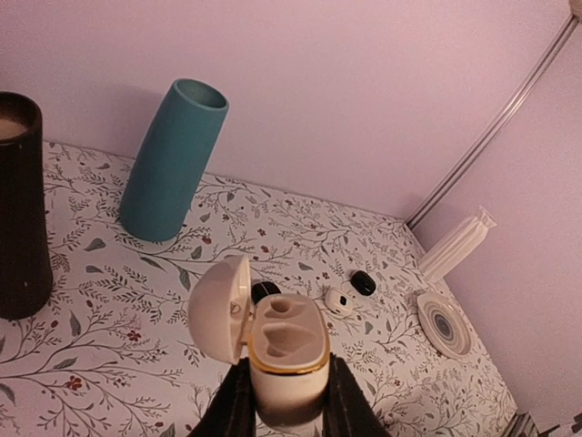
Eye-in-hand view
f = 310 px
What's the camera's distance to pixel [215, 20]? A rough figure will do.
39 centimeters from the camera.
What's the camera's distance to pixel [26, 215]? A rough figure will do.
18 centimeters from the camera.
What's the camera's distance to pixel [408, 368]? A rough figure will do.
49 centimeters from the camera.
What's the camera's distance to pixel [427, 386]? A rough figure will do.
48 centimeters from the camera.
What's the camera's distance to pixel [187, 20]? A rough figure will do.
38 centimeters from the camera.
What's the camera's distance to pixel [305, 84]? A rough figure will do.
53 centimeters from the camera.
